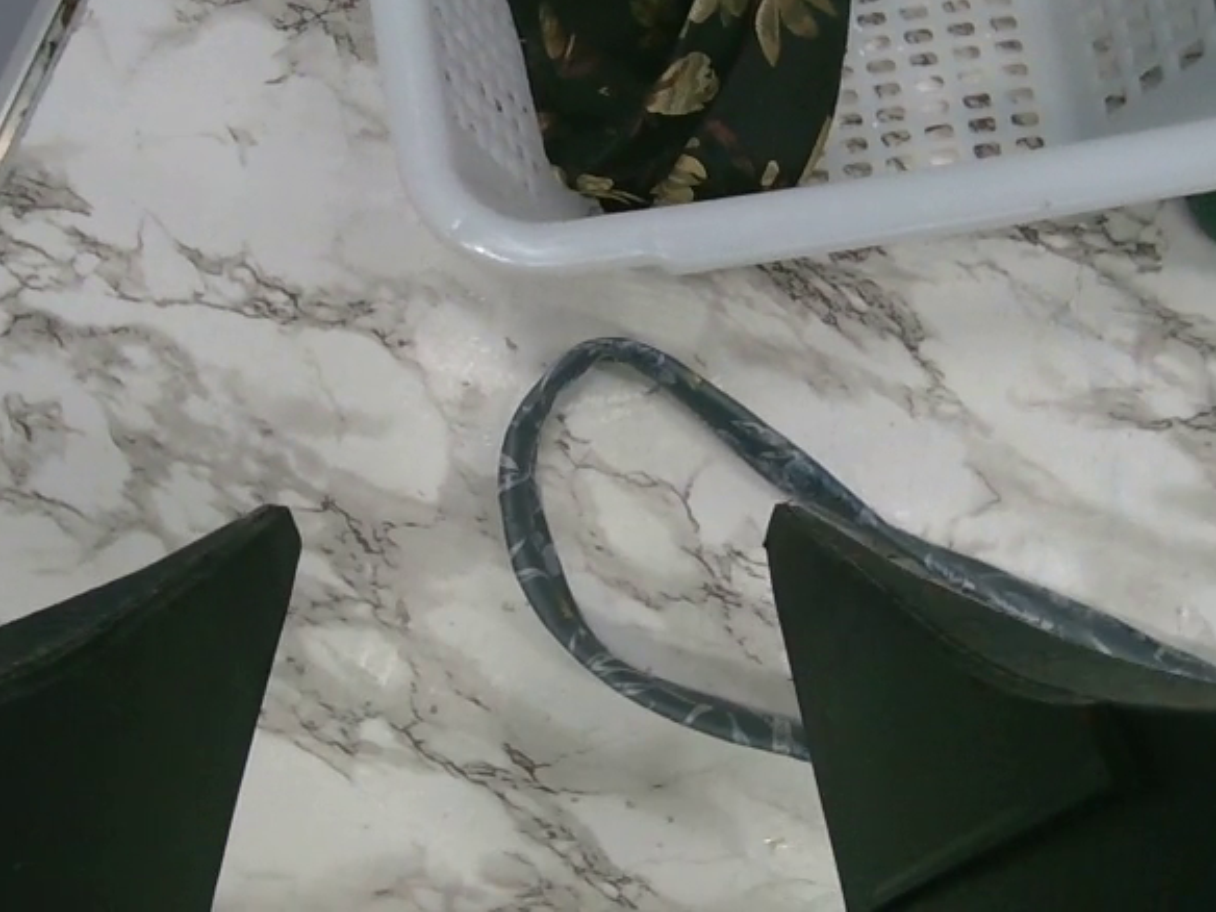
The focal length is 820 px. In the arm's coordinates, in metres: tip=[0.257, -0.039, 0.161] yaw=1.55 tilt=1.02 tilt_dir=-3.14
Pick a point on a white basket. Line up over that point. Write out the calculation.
White basket: at (1035, 67)
Going straight down, the gripper lands at: (565, 532)
Gap right in the picture: about 0.175 m
Gap up in the picture: about 0.170 m
Picture right, in the arm's axes = (cos(yaw), sin(yaw)) = (cos(1.55), sin(1.55)) = (0.021, 1.000)
Picture up, in the arm's axes = (-sin(yaw), cos(yaw)) = (-1.000, 0.021)
Move = gap right * picture right + gap up * picture up = 0.175 * (0.021, 1.000) + 0.170 * (-1.000, 0.021) = (-0.166, 0.179) m
Target = tip + move = (0.257, -0.039) + (-0.166, 0.179) = (0.091, 0.140) m
Distance to move = sqrt((-0.166)^2 + 0.179^2) = 0.244 m
Lined up to begin with (within 0.02 m)? 0.244 >= 0.02, so no
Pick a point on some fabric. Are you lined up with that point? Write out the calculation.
Fabric: at (675, 98)
Going straight down, the gripper lands at: (565, 532)
Gap right in the picture: about 0.035 m
Gap up in the picture: about 0.126 m
Picture right, in the arm's axes = (cos(yaw), sin(yaw)) = (cos(1.55), sin(1.55)) = (0.021, 1.000)
Picture up, in the arm's axes = (-sin(yaw), cos(yaw)) = (-1.000, 0.021)
Move = gap right * picture right + gap up * picture up = 0.035 * (0.021, 1.000) + 0.126 * (-1.000, 0.021) = (-0.125, 0.038) m
Target = tip + move = (0.257, -0.039) + (-0.125, 0.038) = (0.132, -0.001) m
Distance to move = sqrt((-0.125)^2 + 0.038^2) = 0.131 m
Lined up (within 0.02 m)? 0.131 >= 0.02, so no
